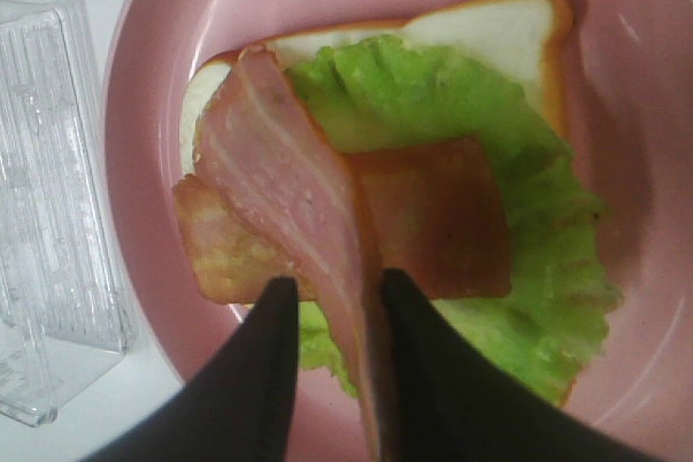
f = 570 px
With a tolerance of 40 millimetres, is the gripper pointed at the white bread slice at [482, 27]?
no
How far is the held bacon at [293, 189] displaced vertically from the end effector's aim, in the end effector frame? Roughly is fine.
22 millimetres up
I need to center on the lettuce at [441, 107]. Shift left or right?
right
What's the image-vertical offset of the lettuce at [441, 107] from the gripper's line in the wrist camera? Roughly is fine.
34 millimetres up
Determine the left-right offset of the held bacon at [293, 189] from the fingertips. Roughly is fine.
7 millimetres to the left
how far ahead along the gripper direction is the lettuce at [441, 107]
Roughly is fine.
around 39 millimetres
